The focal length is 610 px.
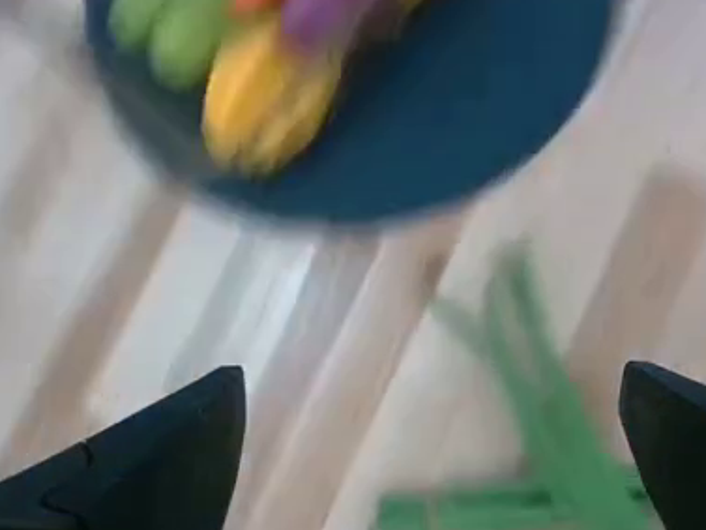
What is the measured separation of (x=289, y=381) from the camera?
1.266 ft

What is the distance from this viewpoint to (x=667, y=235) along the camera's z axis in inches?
14.59

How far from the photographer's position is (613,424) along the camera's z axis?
353mm

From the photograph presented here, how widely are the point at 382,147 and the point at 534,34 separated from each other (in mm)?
128

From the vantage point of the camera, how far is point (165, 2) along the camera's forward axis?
1.313ft

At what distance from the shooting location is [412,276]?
0.388m

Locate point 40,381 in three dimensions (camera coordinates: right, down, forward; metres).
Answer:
(-0.209, 0.078, 0.409)

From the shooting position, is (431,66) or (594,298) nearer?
(594,298)

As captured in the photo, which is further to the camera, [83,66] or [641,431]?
[83,66]

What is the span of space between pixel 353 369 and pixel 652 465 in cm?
29.4

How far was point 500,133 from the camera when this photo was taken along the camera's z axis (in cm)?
39.8

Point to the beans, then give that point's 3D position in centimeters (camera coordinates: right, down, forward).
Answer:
(558, 489), at (11.7, 12.7, 33.3)

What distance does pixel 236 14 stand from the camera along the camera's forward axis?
364 millimetres

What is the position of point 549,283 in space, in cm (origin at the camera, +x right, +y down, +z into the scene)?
(12.3, 1.2, 37.5)

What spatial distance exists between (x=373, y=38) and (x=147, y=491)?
1.167 ft

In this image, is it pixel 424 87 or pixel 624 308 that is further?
pixel 424 87

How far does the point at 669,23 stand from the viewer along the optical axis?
398mm

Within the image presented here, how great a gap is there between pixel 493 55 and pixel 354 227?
15.0cm
